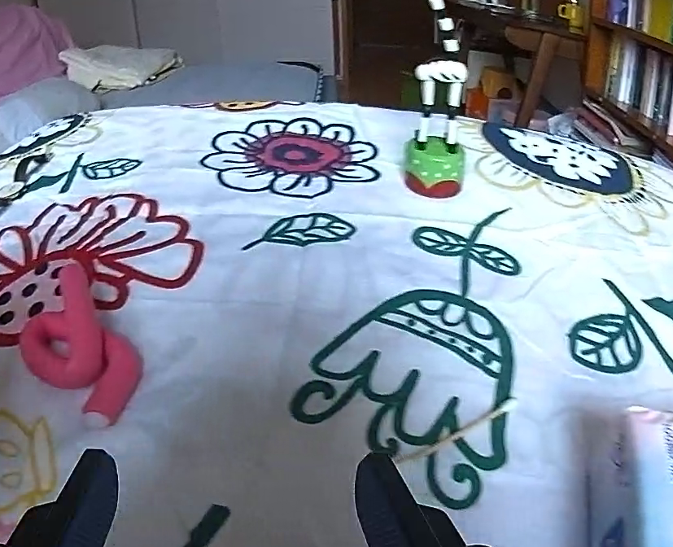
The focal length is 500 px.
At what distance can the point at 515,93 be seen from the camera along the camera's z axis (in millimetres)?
2444

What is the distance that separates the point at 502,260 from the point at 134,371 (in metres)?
0.219

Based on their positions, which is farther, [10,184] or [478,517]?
[10,184]

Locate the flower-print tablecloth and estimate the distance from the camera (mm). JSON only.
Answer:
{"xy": [298, 364], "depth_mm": 225}

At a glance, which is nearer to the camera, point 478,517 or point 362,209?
point 478,517

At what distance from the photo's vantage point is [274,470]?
0.180 m

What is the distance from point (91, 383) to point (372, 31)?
5055 millimetres

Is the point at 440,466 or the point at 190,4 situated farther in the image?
the point at 190,4

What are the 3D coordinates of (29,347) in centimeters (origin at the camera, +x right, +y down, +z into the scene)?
(-14.5, 3.4, 20.5)

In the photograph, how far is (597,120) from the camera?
1428mm

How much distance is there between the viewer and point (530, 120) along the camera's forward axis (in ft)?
5.642

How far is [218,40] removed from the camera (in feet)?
10.717

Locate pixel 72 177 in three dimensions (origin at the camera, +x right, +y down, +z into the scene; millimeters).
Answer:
(-224, -89, 386)

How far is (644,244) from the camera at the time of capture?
1.080 ft

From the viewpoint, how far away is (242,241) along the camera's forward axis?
302 mm

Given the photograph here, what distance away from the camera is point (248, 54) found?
332.2 centimetres

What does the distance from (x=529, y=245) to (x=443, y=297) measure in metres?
0.091

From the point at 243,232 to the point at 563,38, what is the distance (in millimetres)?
1669
